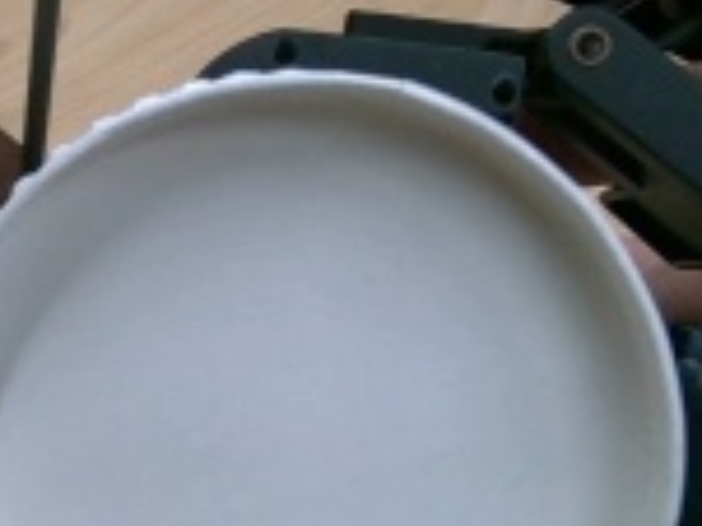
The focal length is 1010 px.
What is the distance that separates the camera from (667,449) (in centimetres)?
9.3

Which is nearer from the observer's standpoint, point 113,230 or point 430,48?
point 113,230

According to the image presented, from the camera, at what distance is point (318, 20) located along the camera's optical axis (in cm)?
44.9

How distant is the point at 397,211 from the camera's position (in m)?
0.090

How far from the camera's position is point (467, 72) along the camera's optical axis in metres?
0.131

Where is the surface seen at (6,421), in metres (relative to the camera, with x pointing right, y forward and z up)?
(-0.031, 0.086, -0.014)

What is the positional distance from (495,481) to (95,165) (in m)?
0.045

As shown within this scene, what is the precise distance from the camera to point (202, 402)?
89mm

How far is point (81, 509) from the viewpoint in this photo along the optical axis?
87mm

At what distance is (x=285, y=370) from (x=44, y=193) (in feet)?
0.087

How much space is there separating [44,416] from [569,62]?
0.078 meters

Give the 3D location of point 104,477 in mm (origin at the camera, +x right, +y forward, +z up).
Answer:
(-22, 88, -19)

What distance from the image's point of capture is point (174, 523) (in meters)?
0.089

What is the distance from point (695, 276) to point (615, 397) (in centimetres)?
6.6

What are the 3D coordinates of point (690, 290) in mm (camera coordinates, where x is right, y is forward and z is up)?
(47, 156, -4)

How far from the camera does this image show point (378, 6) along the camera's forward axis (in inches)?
18.72

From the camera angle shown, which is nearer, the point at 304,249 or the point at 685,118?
the point at 304,249

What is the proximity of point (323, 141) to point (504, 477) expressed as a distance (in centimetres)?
3.4

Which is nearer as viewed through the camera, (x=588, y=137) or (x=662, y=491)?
(x=662, y=491)

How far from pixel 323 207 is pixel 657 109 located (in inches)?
2.25

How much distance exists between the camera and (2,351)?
8.5 cm
